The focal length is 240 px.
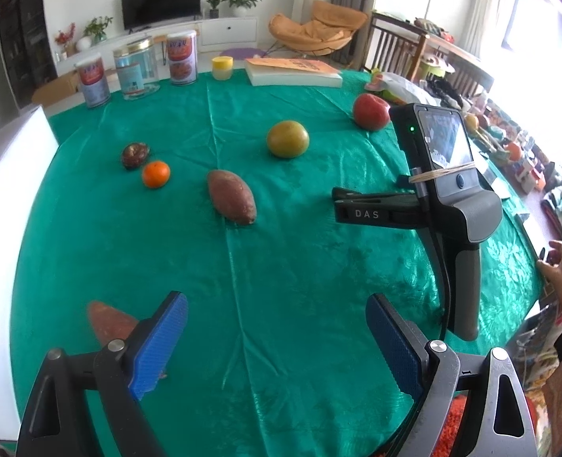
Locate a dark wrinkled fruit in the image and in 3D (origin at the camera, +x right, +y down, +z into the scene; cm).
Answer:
(135,154), at (-19.1, -9.7, 27.1)

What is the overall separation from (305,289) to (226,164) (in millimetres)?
183

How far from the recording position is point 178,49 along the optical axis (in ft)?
1.216

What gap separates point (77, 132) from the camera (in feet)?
1.078

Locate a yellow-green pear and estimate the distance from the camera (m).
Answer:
(288, 138), 0.287 m

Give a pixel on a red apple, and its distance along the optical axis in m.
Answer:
(371,111), 0.353 m

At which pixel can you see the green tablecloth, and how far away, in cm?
(279, 262), 22.7 cm

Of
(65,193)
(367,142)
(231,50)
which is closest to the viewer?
(65,193)

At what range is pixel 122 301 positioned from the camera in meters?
0.185

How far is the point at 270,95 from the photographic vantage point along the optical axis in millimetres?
425

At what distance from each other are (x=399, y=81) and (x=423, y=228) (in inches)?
19.35

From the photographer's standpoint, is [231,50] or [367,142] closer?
[367,142]

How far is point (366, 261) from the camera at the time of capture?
238 mm

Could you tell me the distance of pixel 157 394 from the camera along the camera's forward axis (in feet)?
0.477

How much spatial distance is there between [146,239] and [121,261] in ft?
0.117

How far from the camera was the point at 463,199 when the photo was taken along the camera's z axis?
0.157 metres

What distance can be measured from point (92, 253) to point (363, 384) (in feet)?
0.971

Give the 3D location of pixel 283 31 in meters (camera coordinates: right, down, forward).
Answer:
(0.033, -1.583, 1.496)

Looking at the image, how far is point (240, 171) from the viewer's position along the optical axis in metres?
0.293

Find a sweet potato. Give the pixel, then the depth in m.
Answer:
[232, 196], 0.225 m

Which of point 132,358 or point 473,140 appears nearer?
point 132,358

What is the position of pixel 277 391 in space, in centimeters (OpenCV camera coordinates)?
(-0.2, 12.8, 16.1)
